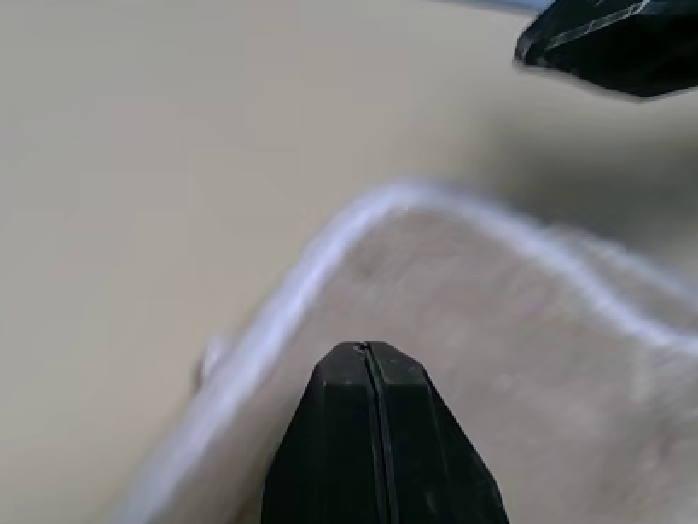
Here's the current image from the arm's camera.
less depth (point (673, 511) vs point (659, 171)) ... Point (673, 511).
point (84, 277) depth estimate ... 236 millimeters.
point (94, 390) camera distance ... 205 millimeters.
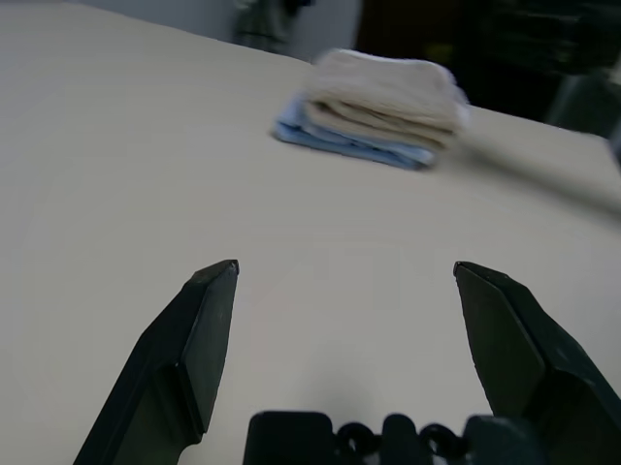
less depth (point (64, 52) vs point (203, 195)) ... Point (203, 195).
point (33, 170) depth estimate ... 338 millimeters.
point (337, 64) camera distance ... 468 millimeters.
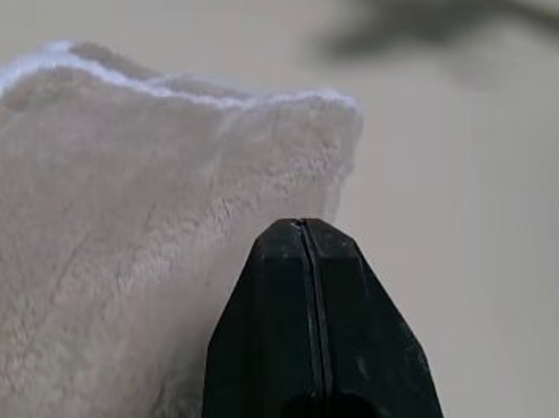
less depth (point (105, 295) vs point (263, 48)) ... Point (105, 295).
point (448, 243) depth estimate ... 263 millimeters.
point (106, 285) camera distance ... 185 millimeters.
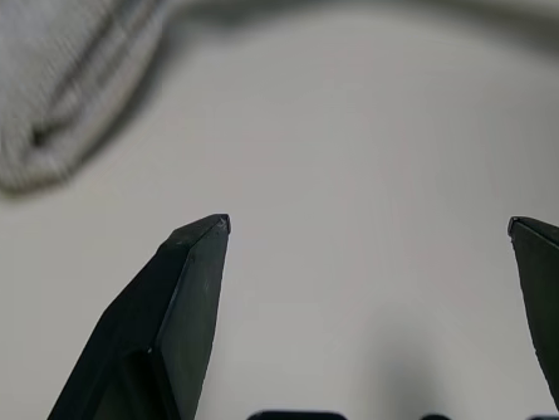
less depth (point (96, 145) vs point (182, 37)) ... Point (96, 145).
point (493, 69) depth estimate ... 307 millimeters.
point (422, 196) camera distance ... 236 millimeters.
